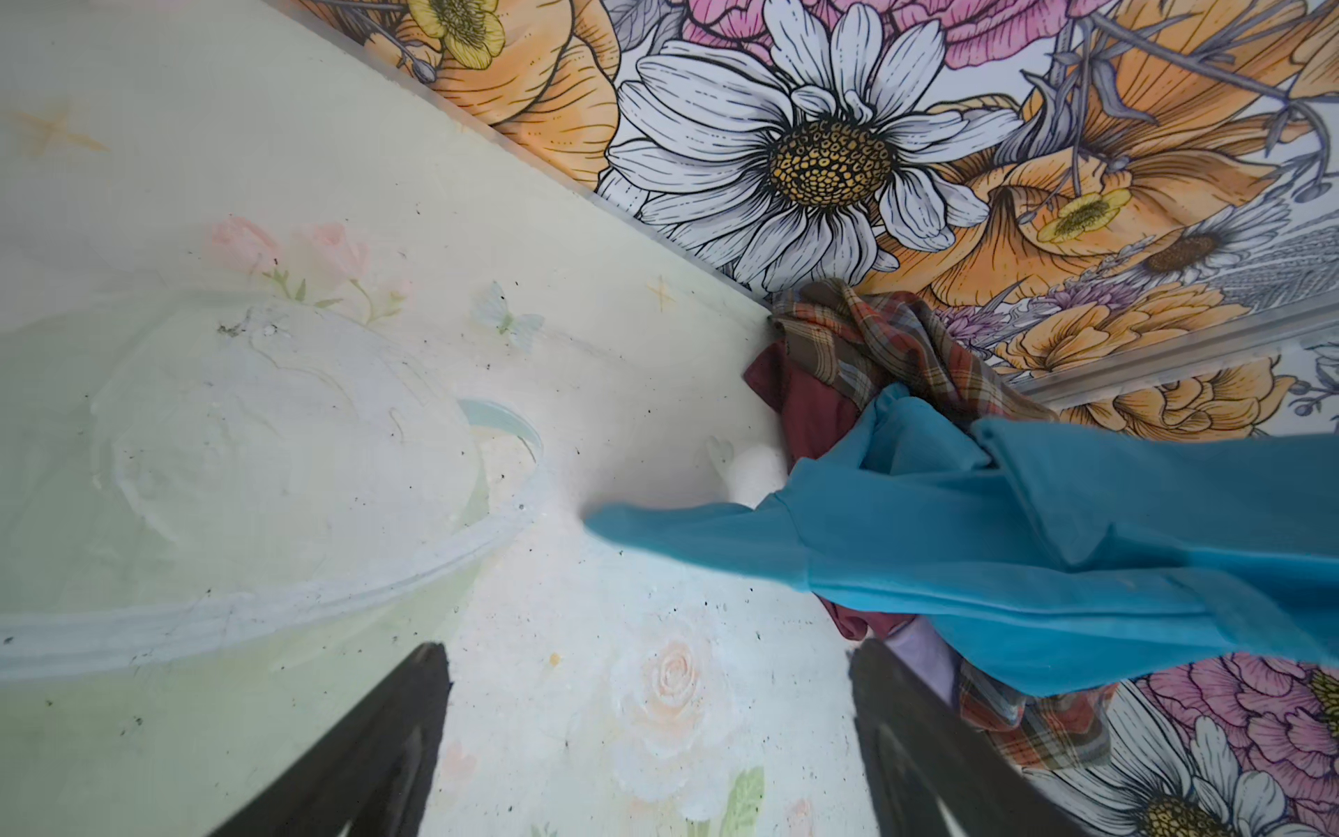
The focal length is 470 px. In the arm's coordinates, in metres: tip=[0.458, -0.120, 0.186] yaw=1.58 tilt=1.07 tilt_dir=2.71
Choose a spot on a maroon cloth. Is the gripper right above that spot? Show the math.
Maroon cloth: at (820, 413)
Where the gripper would land: (415, 659)
Error right in the picture ≈ 0.297 m
Error up in the picture ≈ 0.180 m
Picture right, in the arm's axes = (cos(yaw), sin(yaw)) = (cos(1.58), sin(1.58)) = (-0.009, 1.000)
Picture up, in the arm's axes = (-sin(yaw), cos(yaw)) = (-1.000, -0.009)
Move = error right * picture right + error up * picture up = 0.297 * (-0.009, 1.000) + 0.180 * (-1.000, -0.009) = (-0.183, 0.295) m
New position = tip + move = (0.458, -0.120) + (-0.183, 0.295) = (0.275, 0.175) m
Distance to move = sqrt((-0.183)^2 + 0.295^2) = 0.347 m
Lined up (within 0.02 m)? 0.347 >= 0.02, so no
